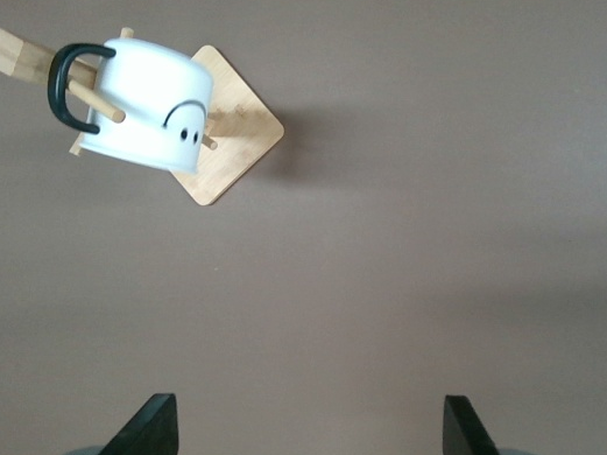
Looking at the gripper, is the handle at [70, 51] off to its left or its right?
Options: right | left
left
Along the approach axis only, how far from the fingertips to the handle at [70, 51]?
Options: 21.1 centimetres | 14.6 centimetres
14.6 centimetres
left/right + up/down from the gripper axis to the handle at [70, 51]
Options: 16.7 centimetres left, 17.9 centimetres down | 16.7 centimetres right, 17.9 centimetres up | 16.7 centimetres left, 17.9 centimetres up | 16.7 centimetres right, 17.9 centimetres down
16.7 centimetres left, 17.9 centimetres up
